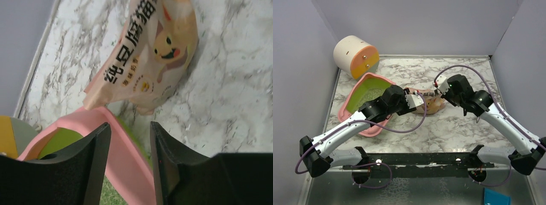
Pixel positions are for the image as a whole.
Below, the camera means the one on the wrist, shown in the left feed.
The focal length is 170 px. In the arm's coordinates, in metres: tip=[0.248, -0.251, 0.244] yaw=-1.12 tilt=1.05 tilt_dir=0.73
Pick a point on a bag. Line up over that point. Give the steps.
Bag: pixel (153, 55)
Spot straight below the gripper: (181, 124)
Error right in the picture ≈ -0.013 m
Error up in the picture ≈ 0.105 m
Picture right, in the arm's axes = (cos(yaw), sin(yaw)) = (cos(-1.12), sin(-1.12)) = (0.436, -0.900)
Picture up, in the arm's axes = (-sin(yaw), cos(yaw)) = (0.900, 0.436)
Move = error right * picture right + error up * picture up = -0.013 * (0.436, -0.900) + 0.105 * (0.900, 0.436) = (0.089, 0.057) m
New position = tip + move = (0.248, -0.251) + (0.089, 0.057) = (0.337, -0.194) m
Distance to move = sqrt(0.089^2 + 0.057^2) = 0.106 m
Lined up already (within 0.02 m)? 0.106 >= 0.02, so no
